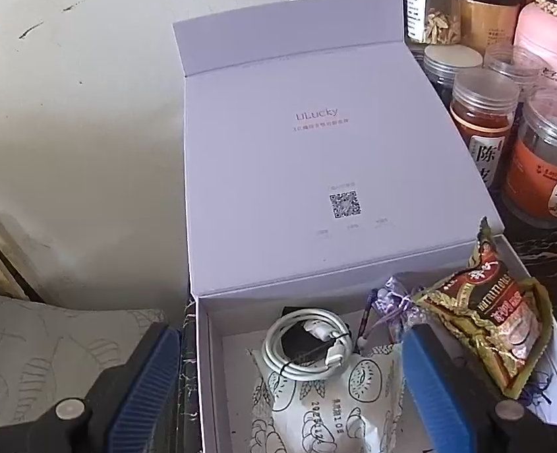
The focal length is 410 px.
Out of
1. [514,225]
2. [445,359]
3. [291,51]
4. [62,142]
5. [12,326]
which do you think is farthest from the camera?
[12,326]

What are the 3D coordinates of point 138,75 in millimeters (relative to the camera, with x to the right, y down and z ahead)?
(-174, -185, 456)

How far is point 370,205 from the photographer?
0.921 ft

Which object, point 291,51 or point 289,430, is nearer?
point 289,430

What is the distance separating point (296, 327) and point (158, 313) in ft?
1.57

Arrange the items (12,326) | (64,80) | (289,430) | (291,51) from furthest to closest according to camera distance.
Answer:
(12,326)
(64,80)
(291,51)
(289,430)

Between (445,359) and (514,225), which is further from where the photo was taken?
(514,225)

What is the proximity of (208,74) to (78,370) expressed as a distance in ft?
1.73

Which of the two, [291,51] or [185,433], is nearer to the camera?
[185,433]

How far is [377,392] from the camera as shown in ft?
0.68

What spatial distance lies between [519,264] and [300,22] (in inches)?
11.24

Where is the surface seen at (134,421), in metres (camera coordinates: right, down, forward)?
(-0.033, 0.044, 0.080)

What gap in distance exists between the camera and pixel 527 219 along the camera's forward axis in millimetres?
333

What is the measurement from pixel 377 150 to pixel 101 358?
22.09 inches

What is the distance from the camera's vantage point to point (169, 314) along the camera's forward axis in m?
0.82

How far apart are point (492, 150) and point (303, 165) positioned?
0.554 ft

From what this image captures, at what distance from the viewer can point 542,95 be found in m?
0.29

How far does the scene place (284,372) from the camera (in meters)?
0.22

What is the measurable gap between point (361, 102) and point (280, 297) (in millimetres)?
179

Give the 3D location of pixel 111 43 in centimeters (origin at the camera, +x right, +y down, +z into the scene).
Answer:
(-20.2, -21.7, 42.2)

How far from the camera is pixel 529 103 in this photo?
0.28 metres

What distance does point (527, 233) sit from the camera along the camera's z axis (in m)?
0.33

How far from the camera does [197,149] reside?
12.66 inches
